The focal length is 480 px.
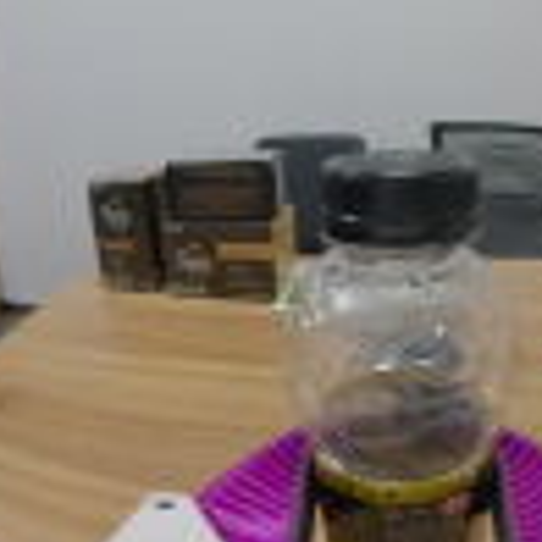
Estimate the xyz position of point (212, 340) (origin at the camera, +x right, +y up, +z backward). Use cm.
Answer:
(-6.4, -7.2, -51.0)

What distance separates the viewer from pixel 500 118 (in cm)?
152.6

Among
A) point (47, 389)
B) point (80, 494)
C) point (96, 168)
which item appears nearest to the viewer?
point (80, 494)

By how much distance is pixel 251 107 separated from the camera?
1727 millimetres

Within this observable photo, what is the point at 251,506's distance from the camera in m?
0.104

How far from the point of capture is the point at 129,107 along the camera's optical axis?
1833mm

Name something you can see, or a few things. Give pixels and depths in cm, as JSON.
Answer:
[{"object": "jar", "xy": [389, 406], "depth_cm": 9.3}, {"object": "table", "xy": [118, 423], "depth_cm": 38.3}]

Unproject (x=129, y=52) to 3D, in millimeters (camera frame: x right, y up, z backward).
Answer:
(-620, 844, -1753)

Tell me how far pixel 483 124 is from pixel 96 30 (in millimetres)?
1574

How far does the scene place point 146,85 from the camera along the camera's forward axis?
1.785 metres

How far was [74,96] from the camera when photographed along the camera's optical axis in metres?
1.865

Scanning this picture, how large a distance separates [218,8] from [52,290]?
1498 millimetres

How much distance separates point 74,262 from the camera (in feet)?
7.039

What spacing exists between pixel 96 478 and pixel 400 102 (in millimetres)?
1590

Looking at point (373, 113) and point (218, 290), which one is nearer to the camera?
point (218, 290)

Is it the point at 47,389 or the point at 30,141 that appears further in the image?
the point at 30,141

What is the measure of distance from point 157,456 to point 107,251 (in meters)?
0.360

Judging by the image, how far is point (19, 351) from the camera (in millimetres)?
501
